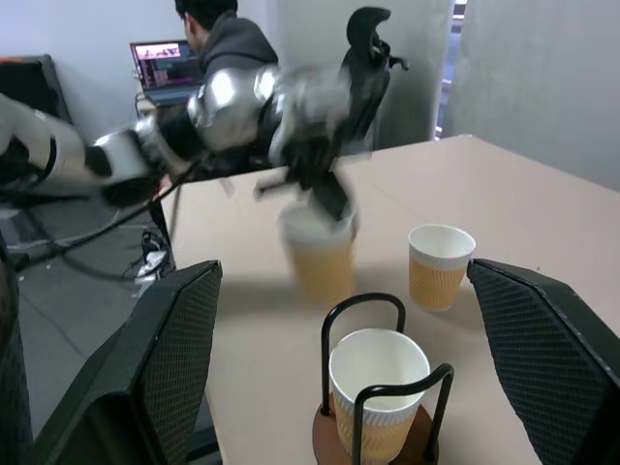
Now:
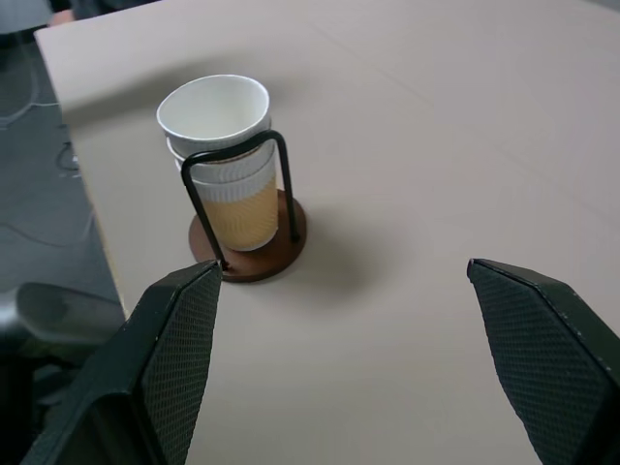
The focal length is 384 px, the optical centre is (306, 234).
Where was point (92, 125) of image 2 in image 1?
hidden
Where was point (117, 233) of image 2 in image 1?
[238, 417]
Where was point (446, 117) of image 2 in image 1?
hidden
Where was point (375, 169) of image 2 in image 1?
hidden
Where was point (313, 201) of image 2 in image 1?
hidden
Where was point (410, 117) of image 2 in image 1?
hidden
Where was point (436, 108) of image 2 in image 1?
hidden
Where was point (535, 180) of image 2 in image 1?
out of view
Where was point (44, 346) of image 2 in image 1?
out of view
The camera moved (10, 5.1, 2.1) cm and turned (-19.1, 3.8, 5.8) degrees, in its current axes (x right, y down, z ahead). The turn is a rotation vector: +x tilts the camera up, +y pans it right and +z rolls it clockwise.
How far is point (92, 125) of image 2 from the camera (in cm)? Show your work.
Same point in image 1: hidden, so can't triangulate
Depth by eye ~ 46.3 cm
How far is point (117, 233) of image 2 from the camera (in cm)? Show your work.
Same point in image 1: (238, 417)
Lens distortion: small
Without the rotation = (238, 417) rotated by (19.1, -3.8, -5.8) degrees = (230, 285)
Shift in x = 230 - 117 = 113 px
Pixels from centre = 230 - 306 = -76 px
Depth = (focal length * move right - pixels from centre * move ahead) / shift = (384 * 10 - (-76) * 2.1) / 113 = (3840 - (-159.6)) / 113 = 3999.6 / 113 = 35.4 cm
